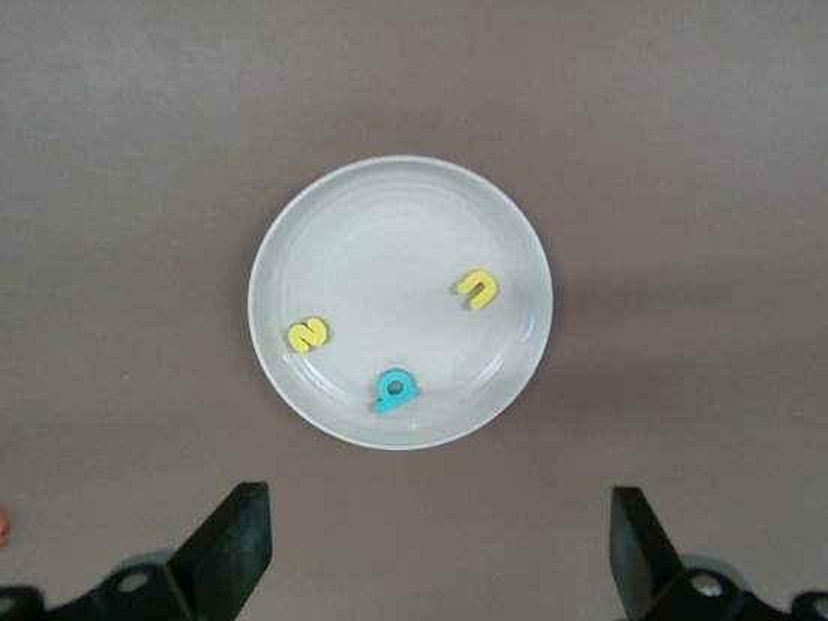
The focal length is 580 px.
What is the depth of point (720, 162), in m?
0.421
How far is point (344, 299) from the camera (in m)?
0.391
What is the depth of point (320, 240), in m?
0.379
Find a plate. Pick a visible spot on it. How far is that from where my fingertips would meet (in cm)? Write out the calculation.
Where the fingertips would meet: at (445, 498), depth ≈ 16.4 cm
Plate: at (401, 299), depth ≈ 39.8 cm
Forward = object depth - fingertip depth = 39.8 - 16.4 = 23.4 cm
Right of the fingertips ≈ -4.6 cm
Down from the fingertips ≈ -5.2 cm
Straight-line distance = sqrt(forward^2 + right^2 + down^2) = sqrt(23.4^2 + (-4.6)^2 + (-5.2)^2) = 24.4 cm
